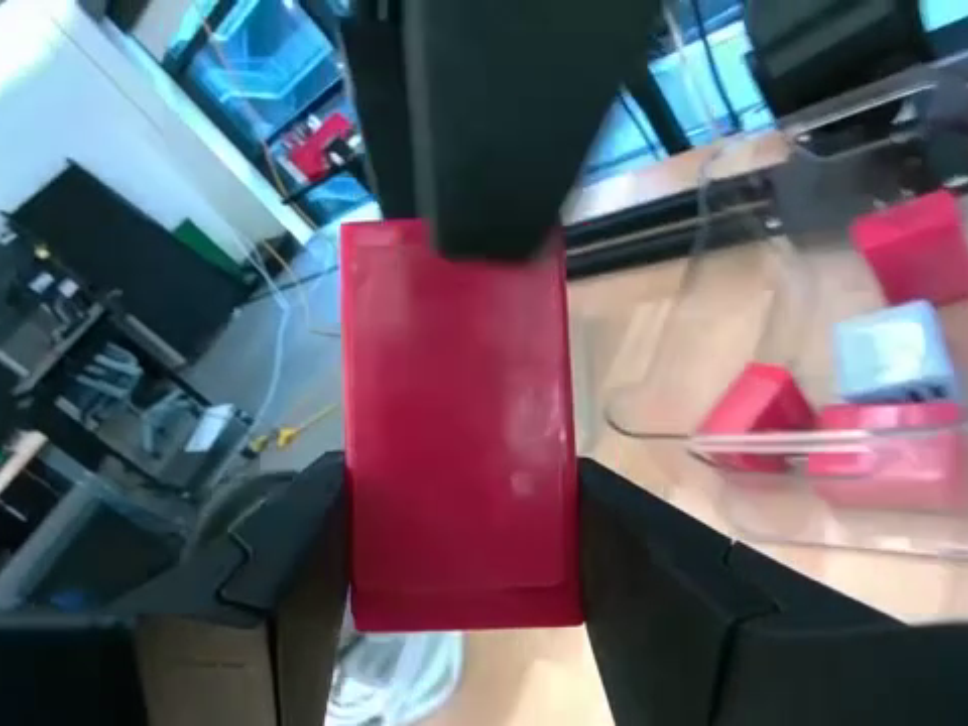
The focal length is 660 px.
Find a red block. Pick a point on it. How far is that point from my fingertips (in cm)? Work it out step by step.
Where the fingertips would meet: pixel (455, 483), depth ≈ 11.0 cm
Red block: pixel (910, 238), depth ≈ 35.1 cm
Ahead = object depth − fingertip depth = 35.1 − 11.0 = 24.1 cm
Right of the fingertips ≈ 27.0 cm
Down from the fingertips ≈ -9.0 cm
Distance = √(ahead² + right² + down²) = √(24.1² + 27.0² + (-9.0)²) = 37.3 cm
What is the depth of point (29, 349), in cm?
308.7
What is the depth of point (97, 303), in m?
3.102
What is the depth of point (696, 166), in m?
0.642
